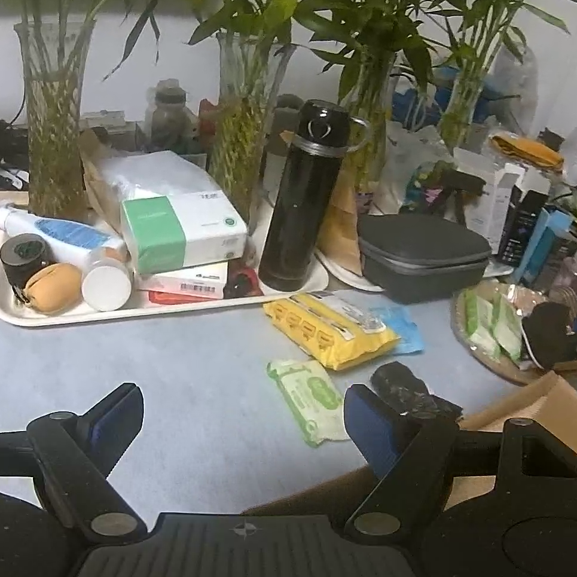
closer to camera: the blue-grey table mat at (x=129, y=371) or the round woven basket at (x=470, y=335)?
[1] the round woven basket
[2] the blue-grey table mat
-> 2
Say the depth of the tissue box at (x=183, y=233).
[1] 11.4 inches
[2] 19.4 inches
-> 2
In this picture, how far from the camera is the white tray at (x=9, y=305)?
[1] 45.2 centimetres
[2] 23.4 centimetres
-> 1
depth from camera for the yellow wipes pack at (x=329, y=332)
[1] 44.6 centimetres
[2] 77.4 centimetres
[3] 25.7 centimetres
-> 1
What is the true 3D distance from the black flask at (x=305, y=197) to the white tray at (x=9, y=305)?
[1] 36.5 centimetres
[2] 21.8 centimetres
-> 1
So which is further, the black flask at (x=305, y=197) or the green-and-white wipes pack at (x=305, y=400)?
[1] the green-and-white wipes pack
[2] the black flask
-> 2
